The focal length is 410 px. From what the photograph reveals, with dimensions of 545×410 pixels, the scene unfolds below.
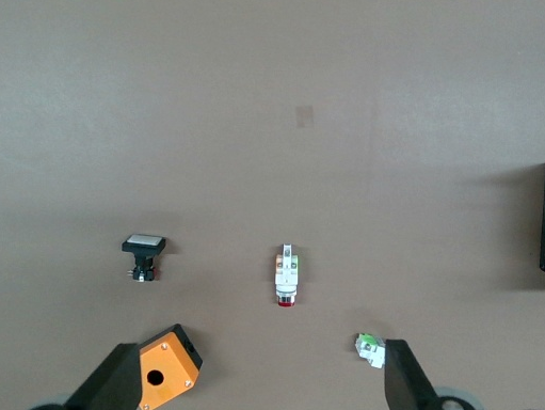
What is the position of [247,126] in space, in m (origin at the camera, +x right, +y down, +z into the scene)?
(-0.033, -0.108, 0.571)

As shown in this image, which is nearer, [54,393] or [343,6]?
[343,6]

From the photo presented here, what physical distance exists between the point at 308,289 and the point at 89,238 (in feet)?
1.05

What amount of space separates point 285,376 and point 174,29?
51.4cm

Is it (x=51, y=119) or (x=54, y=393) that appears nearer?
(x=51, y=119)

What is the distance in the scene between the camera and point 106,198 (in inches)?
23.13

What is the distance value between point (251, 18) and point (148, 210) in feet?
0.98

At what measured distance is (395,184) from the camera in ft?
1.88

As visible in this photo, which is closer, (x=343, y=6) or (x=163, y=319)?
(x=343, y=6)

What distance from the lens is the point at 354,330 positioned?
1.965 ft

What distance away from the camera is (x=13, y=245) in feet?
1.96

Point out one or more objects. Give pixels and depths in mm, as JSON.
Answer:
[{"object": "red button", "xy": [286, 278], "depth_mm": 554}, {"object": "green-capped white button", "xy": [370, 348], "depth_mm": 563}]

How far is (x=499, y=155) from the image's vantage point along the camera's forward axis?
56.5 cm

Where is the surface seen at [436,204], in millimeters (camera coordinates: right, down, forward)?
(233, -1, 575)

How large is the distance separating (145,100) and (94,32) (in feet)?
0.37

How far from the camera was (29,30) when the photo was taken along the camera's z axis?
564 mm

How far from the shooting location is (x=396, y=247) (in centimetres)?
58.4

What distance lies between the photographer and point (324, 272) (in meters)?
0.59
